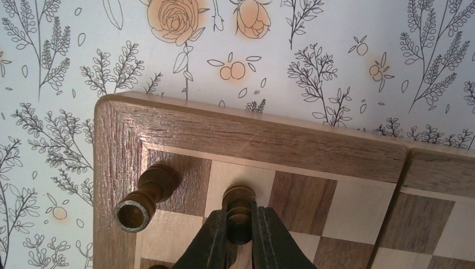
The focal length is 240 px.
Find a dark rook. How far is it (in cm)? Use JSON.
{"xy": [147, 196], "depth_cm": 9.0}
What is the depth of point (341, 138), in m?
0.11
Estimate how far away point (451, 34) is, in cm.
11.9
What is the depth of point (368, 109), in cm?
12.9
